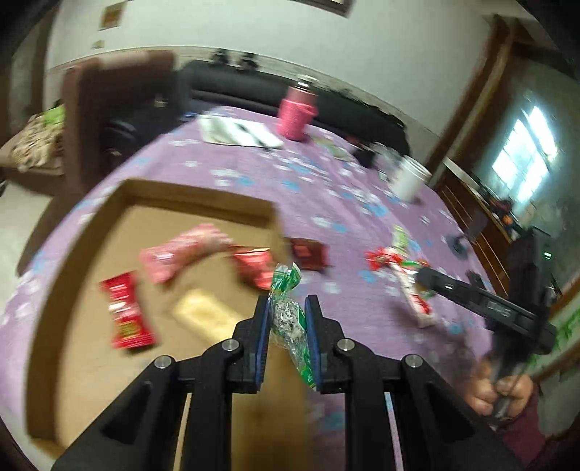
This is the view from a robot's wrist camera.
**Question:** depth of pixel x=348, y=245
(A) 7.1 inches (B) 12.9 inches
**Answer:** B

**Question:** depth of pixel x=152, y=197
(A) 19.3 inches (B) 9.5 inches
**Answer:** B

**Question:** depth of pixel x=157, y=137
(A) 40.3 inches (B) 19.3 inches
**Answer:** A

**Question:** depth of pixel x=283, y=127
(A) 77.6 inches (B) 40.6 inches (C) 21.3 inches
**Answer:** C

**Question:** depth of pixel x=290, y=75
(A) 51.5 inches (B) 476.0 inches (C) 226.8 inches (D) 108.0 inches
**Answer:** A

